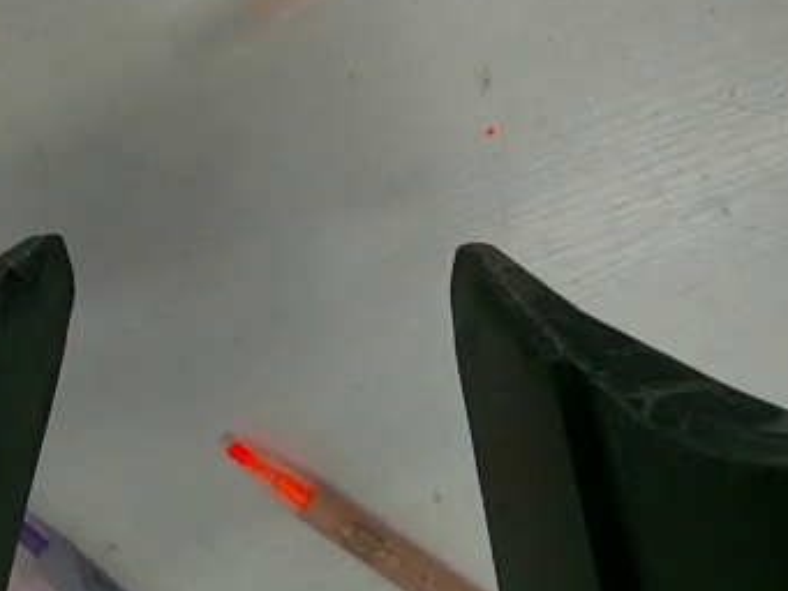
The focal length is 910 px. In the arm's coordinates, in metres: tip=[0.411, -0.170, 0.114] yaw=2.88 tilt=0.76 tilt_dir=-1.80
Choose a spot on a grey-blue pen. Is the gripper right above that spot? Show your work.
Grey-blue pen: pixel (63, 566)
Spot straight below the gripper: (285, 182)
Gap right in the picture ≈ -0.064 m
Gap up in the picture ≈ -0.112 m
Picture right, in the arm's axes = (cos(yaw), sin(yaw)) = (cos(2.88), sin(2.88)) = (-0.966, 0.259)
Picture up, in the arm's axes = (-sin(yaw), cos(yaw)) = (-0.259, -0.966)
Move = gap right × picture right + gap up × picture up = -0.064 × (-0.966, 0.259) + (-0.112) × (-0.259, -0.966) = (0.091, 0.092) m
Goal = tip + move = (0.411, -0.170) + (0.091, 0.092) = (0.502, -0.078) m
Distance to move = √(0.091² + 0.092²) = 0.129 m
Lined up (within 0.02 m)? 0.129 ≥ 0.02, so no
